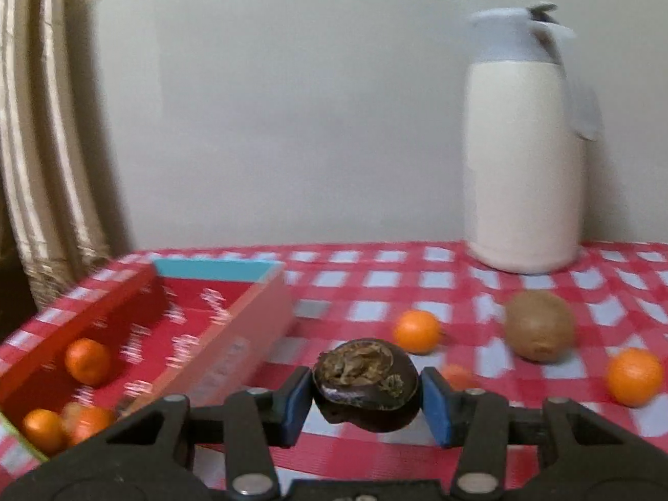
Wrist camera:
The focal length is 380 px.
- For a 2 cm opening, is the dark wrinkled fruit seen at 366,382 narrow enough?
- No
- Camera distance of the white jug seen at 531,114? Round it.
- About 28 cm
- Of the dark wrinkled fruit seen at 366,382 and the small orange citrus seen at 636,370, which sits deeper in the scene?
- The small orange citrus
